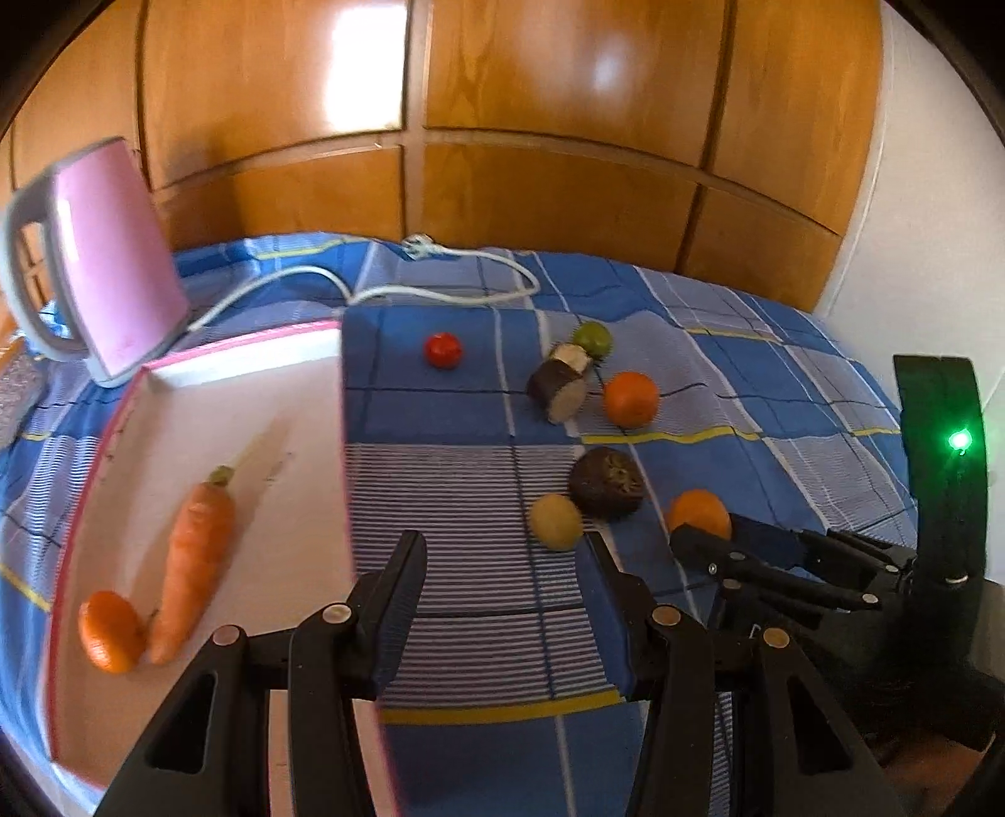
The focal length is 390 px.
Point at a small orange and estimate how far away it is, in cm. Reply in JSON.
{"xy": [629, 393], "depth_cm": 23.9}
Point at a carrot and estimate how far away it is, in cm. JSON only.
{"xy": [204, 526], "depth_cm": 14.0}
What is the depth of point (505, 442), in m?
0.24
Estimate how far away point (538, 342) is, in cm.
31.0
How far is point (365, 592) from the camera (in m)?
0.08
